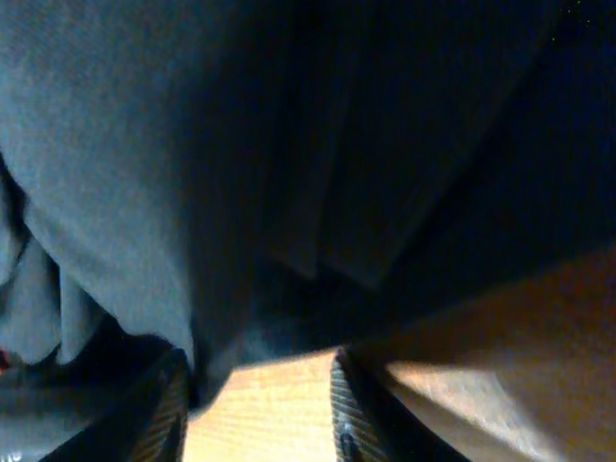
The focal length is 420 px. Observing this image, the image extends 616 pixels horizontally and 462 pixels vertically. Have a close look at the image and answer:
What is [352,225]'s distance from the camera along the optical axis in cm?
7.5

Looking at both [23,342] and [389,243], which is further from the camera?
[23,342]

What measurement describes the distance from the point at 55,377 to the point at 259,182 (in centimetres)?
11.9

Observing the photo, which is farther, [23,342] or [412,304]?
[23,342]

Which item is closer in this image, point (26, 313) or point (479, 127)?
point (479, 127)

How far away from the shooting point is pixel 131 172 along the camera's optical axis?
7.2cm

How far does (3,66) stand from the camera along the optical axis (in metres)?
0.061

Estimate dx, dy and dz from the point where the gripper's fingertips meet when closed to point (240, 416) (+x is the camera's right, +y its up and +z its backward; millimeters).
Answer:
(-13, -27, -42)

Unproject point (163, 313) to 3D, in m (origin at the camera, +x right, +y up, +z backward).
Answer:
(-0.036, -0.020, -0.100)

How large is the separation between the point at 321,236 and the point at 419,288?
0.064ft

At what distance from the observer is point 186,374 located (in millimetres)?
80

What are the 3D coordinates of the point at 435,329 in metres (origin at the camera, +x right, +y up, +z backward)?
(0.021, -0.017, -0.073)

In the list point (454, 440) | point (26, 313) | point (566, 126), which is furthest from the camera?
point (26, 313)

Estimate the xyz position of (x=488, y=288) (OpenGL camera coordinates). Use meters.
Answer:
(0.028, -0.009, -0.068)

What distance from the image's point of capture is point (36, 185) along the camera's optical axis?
0.081 m

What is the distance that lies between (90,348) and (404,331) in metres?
0.113

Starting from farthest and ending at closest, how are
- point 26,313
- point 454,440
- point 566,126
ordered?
point 26,313, point 454,440, point 566,126

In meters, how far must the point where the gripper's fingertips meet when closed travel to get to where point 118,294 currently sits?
0.042

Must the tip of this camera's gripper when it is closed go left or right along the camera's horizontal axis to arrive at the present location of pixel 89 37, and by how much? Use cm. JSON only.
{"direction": "left", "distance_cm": 2.2}

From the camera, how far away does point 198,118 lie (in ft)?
0.213

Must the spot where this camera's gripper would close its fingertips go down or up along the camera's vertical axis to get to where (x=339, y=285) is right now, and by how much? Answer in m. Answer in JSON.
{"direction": "up", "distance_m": 0.023}

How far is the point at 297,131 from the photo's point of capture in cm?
7.0

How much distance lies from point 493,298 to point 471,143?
0.024 metres

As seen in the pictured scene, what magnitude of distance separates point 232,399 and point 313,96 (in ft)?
0.353

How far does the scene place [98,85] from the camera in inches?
2.42

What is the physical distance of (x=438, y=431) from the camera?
7.8 centimetres

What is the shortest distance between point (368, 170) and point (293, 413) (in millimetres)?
75
